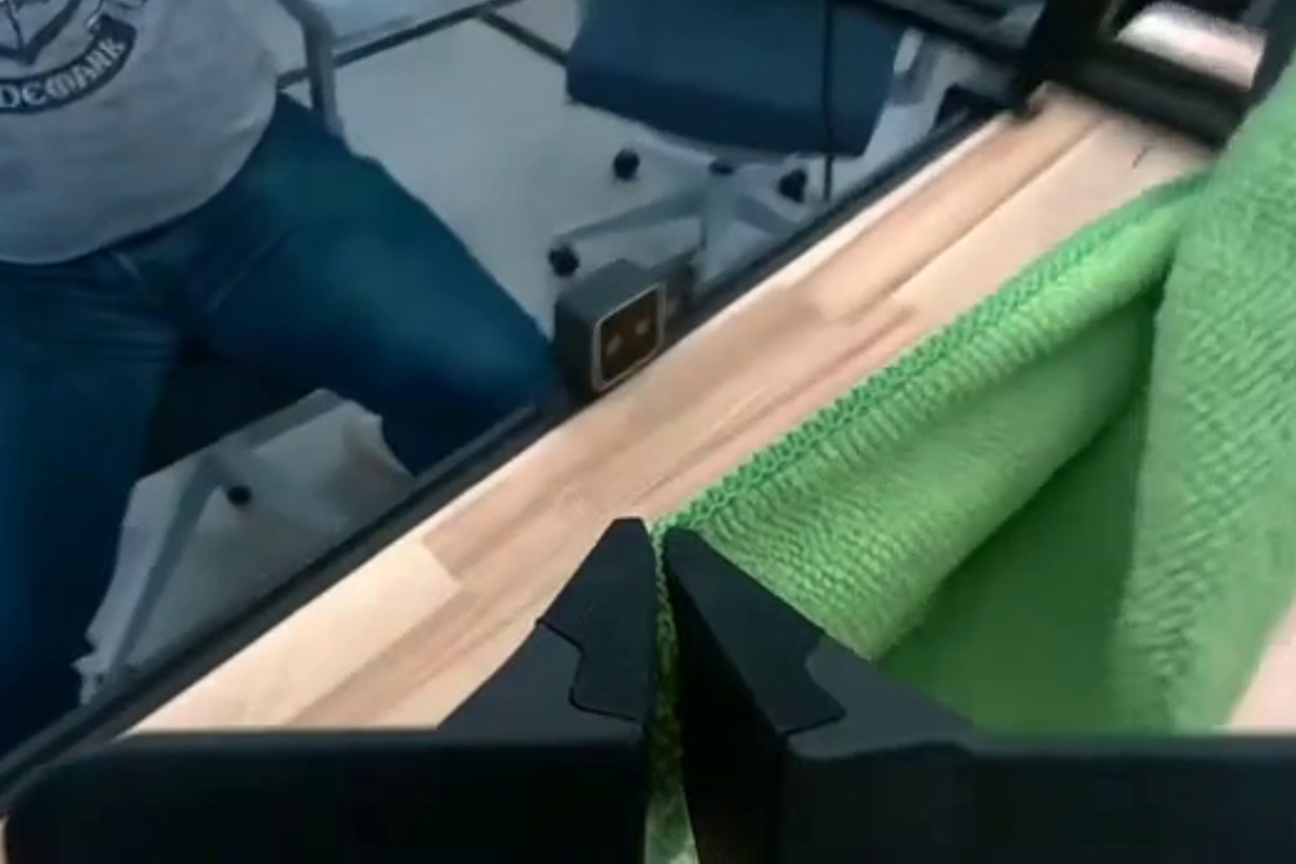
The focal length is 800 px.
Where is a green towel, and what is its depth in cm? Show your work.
Location: (1036, 517)
Edges: (1025, 270), (1289, 605)
Size in pixels = √((1289 − 1025)² + (605 − 270)²) = 427 px
True size ≈ 5.8 cm
Depth = focal length × true size / size in pixels = 800 × 5.8 / 427 = 10.9 cm
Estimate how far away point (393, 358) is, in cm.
78.1
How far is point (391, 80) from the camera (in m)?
2.112
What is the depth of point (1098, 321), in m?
0.112
